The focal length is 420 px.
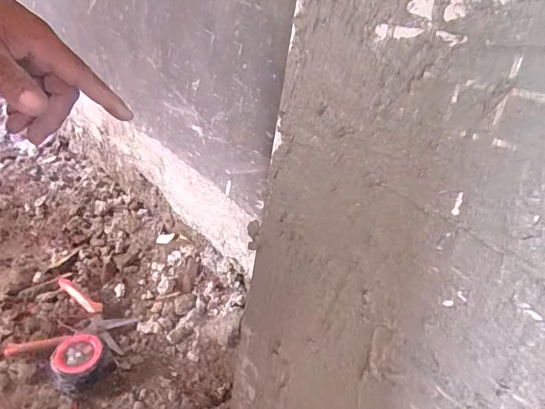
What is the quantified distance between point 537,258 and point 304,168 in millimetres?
157

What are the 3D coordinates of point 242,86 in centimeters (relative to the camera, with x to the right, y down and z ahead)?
(-3.2, -12.9, 46.4)

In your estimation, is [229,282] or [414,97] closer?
[414,97]

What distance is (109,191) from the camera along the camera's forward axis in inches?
37.98

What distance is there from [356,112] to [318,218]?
81mm

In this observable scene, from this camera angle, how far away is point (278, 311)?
348 mm

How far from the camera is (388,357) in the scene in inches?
10.64

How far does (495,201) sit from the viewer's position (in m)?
0.211

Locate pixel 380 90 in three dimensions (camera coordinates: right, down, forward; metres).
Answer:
(0.065, -0.068, 0.249)

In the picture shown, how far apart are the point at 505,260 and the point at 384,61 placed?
0.421 ft

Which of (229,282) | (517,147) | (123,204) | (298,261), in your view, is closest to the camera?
(517,147)

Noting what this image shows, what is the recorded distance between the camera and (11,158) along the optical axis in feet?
3.686

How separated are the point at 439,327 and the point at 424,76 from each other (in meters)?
0.144

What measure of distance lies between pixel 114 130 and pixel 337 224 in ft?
2.150

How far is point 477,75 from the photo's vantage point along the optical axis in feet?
0.692

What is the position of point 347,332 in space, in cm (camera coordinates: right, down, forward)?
(5.3, 8.9, 29.3)

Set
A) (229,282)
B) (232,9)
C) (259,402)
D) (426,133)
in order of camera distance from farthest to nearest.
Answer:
(229,282)
(232,9)
(259,402)
(426,133)

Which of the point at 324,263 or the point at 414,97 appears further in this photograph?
the point at 324,263

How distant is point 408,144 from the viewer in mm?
244

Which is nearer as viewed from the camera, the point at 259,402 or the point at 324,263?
the point at 324,263

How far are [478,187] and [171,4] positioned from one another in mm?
453

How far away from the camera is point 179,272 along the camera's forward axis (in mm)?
743

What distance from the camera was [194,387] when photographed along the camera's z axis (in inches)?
23.10
